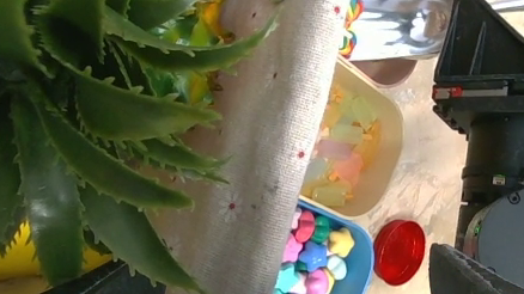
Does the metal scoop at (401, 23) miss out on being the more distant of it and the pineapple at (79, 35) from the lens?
No
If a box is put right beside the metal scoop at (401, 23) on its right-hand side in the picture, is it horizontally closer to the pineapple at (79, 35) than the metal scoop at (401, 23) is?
No
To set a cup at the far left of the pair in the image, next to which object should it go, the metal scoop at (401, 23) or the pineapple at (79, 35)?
The pineapple
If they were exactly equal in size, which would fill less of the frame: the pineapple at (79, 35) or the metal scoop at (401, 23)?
The metal scoop
